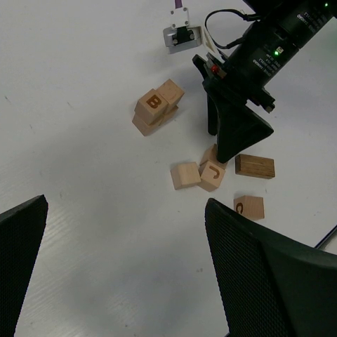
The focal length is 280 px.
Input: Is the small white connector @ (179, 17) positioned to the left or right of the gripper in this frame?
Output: right
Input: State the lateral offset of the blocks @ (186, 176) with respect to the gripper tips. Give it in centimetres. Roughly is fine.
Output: 7 centimetres to the right
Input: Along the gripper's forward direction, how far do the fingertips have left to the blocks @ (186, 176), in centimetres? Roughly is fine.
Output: 15 centimetres
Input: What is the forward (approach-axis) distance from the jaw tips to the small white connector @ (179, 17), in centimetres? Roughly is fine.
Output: 24 centimetres
